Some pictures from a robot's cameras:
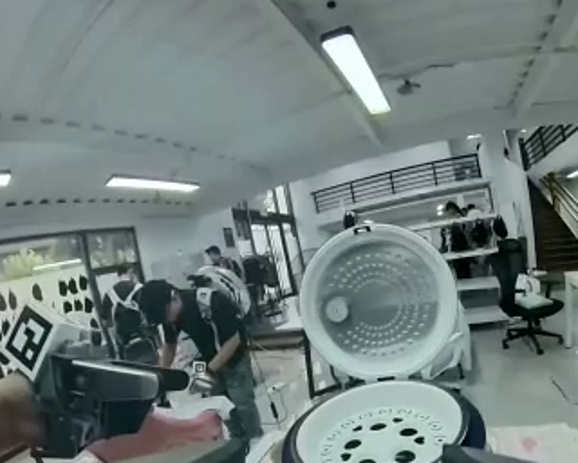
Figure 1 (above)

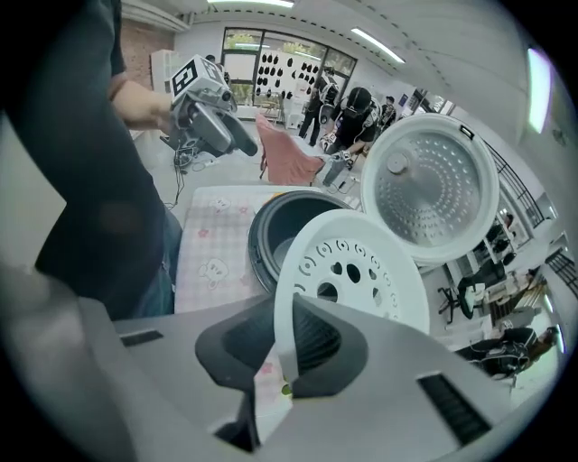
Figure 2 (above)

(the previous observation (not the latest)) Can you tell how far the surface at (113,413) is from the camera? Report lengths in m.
0.24 m

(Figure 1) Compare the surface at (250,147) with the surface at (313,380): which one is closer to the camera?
the surface at (313,380)

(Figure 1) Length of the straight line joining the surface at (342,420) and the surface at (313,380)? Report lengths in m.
2.11 m

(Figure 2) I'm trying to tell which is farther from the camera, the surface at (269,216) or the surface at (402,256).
the surface at (269,216)

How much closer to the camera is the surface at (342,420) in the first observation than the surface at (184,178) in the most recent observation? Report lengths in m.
1.23 m

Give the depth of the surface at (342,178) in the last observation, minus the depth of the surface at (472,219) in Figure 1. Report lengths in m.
-0.52 m

